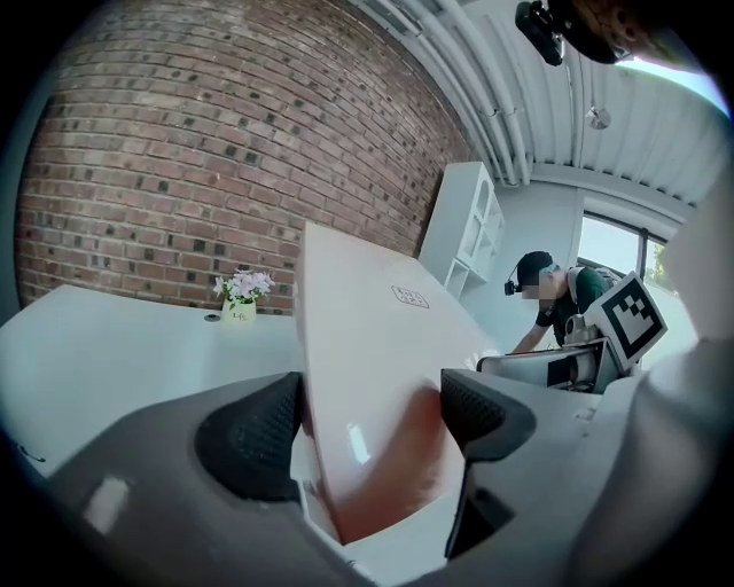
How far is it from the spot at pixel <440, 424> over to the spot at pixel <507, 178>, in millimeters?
Best guess: 2466 mm.
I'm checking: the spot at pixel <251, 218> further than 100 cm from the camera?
no
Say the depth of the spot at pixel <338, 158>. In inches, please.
The spot at pixel <338, 158> sits about 25.1 in away.
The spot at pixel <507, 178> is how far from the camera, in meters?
Roughly 1.452 m.
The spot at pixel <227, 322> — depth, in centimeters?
I'd say 48.7 cm.
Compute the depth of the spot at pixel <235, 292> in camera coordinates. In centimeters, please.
45.0 cm from the camera.
